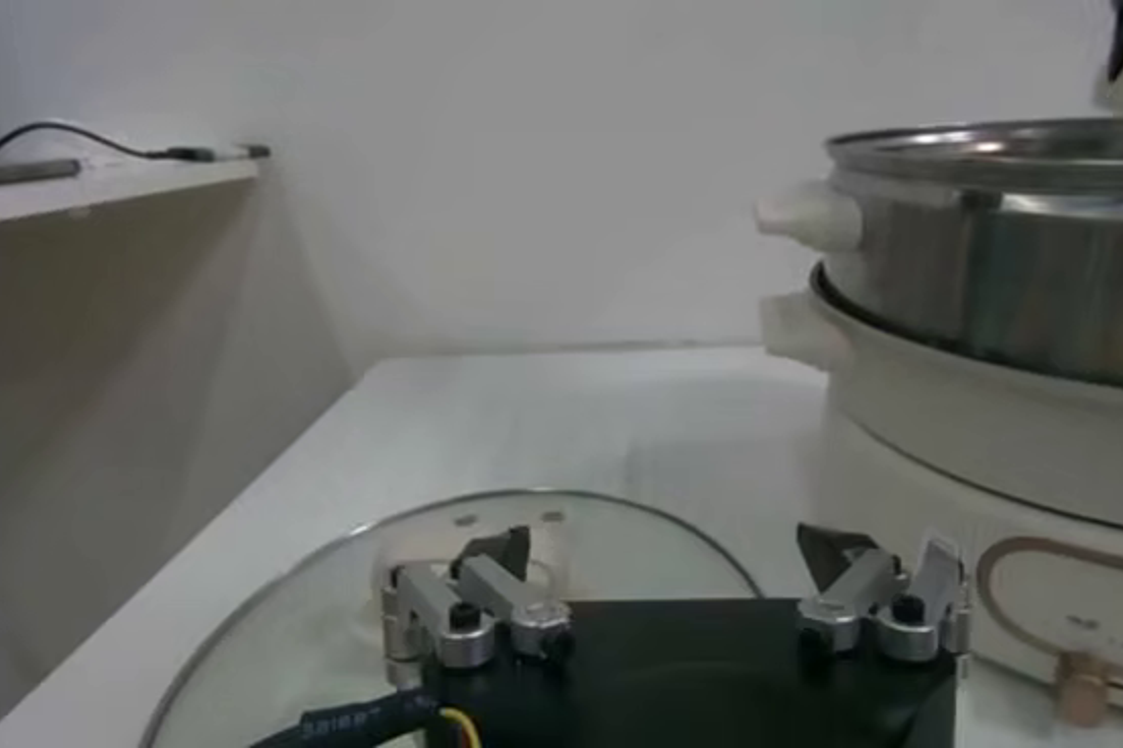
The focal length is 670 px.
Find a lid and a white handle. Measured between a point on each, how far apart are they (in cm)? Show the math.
Lid: at (287, 661), depth ≈ 32.6 cm
White handle: at (808, 214), depth ≈ 30.8 cm
Gap across the image ≈ 33.0 cm
Depth gap = 32.6 − 30.8 = 1.8 cm
Total distance = √(gap across the image² + depth gap²) = √(33.0² + 1.8²) = 33.0 cm
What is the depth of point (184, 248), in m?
0.71
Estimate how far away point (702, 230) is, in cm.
66.6
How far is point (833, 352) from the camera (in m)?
0.33
